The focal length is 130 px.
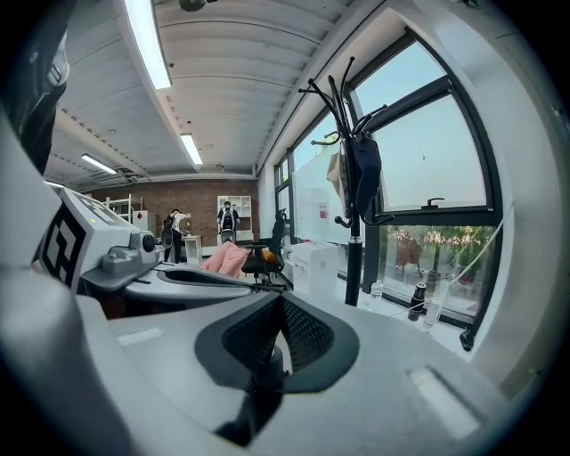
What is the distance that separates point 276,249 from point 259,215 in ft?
8.476

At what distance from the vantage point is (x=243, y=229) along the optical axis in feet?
13.031

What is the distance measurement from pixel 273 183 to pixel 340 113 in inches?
124.09

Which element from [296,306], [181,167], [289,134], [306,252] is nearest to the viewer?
[296,306]

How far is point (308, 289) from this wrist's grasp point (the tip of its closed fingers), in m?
0.973

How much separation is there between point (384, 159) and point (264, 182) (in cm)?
295.0

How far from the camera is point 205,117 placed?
5.547 ft

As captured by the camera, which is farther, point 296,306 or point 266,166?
point 266,166

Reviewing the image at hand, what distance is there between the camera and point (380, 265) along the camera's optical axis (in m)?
1.020

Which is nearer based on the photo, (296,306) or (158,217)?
(296,306)

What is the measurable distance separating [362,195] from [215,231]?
13.624 feet

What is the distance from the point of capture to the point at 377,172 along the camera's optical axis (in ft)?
1.096

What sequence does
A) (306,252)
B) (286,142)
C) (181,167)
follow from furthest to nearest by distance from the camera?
(181,167) → (286,142) → (306,252)

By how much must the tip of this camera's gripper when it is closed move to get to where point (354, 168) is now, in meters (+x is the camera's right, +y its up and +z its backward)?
(0.246, 0.242, -0.295)

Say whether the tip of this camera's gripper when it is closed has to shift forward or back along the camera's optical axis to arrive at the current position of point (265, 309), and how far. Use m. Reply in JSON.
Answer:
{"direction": "back", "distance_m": 0.020}

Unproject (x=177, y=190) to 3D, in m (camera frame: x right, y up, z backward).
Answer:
(-3.255, 1.073, -3.436)

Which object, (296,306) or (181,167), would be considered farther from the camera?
(181,167)

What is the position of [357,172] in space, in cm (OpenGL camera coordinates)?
(24.6, 17.6, -39.8)

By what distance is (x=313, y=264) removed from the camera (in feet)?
3.086

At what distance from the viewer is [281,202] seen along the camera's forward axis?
3162mm

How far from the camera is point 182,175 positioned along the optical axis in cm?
332.6

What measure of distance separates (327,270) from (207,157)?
149.16 inches

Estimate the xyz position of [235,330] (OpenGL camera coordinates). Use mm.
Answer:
(-26, -57, -59)

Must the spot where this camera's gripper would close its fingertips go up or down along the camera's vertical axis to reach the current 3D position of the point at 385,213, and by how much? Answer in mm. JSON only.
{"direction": "up", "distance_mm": 145}

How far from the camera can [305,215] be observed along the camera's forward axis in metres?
1.036

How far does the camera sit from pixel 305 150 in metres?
2.178

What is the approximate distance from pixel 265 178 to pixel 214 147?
1.482 m
